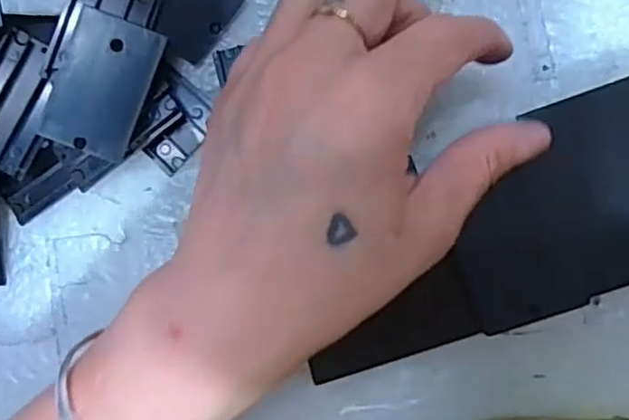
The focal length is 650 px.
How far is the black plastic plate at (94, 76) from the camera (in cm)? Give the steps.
Edge pixels: (120, 18), (71, 147)
Actual size ≈ 5.6 cm
Size in pixels = sqrt((120 - 71)^2 + (147 - 18)^2) = 138 px
Distance = focal length * actual size / size in pixels = 650 * 5.6 / 138 = 26.4 cm
